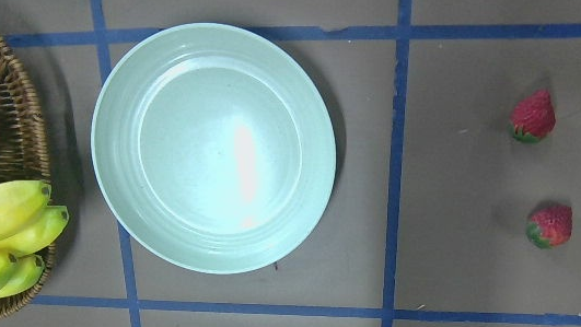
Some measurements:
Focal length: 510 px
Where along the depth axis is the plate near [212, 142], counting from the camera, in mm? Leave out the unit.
418
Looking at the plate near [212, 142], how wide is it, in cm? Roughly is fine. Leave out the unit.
19
